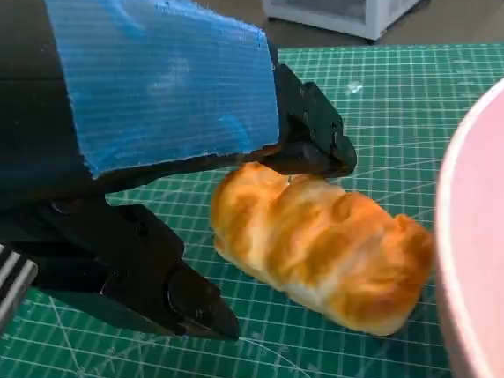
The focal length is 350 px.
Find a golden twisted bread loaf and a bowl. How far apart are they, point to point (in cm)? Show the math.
Golden twisted bread loaf: pixel (319, 242), depth ≈ 15.0 cm
Bowl: pixel (499, 199), depth ≈ 13.5 cm
Gap across the image ≈ 7.2 cm
Depth gap = 15.0 - 13.5 = 1.5 cm
Total distance = √(gap across the image² + depth gap²) = √(7.2² + 1.5²) = 7.4 cm
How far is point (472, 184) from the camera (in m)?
0.12
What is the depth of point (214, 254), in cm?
20.3
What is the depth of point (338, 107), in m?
0.27
